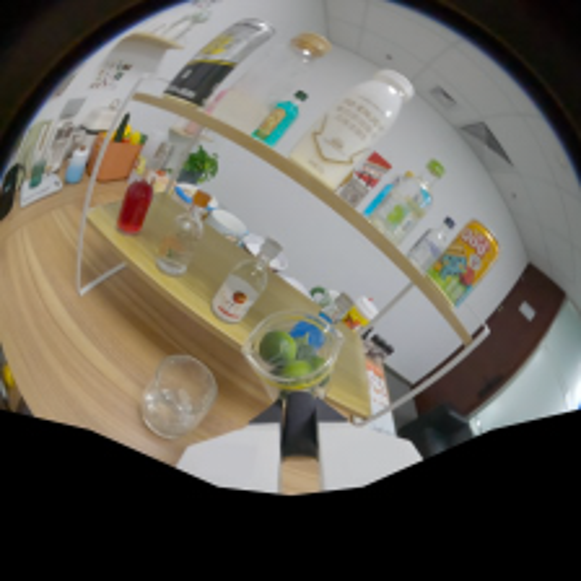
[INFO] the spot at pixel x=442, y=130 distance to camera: 1.31 metres
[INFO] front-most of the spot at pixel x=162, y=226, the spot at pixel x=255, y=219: the spot at pixel x=162, y=226
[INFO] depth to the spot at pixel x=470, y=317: 2.10 metres
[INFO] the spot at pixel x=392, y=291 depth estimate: 2.11 metres
